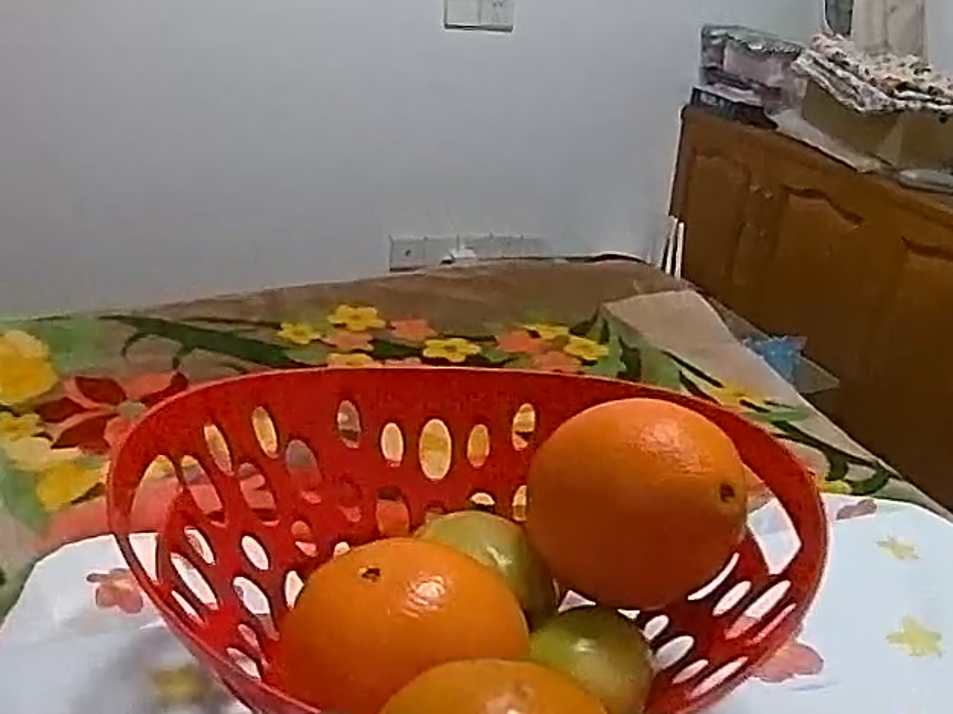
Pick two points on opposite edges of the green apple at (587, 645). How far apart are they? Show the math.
Actual size ≈ 4.4 cm
Endpoints: (552, 616), (648, 694)
Apparent size = √((648 - 552)² + (694 - 616)²) = 124 px
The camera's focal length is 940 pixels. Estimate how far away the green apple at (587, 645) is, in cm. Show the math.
Distance = focal length · actual size / apparent size = 940 · 4.4 / 124 = 33.4 cm
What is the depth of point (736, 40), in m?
2.04
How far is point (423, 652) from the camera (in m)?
0.28
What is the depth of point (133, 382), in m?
1.15
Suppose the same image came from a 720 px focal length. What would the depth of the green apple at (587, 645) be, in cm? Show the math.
Distance = focal length · actual size / apparent size = 720 · 4.4 / 124 = 25.5 cm
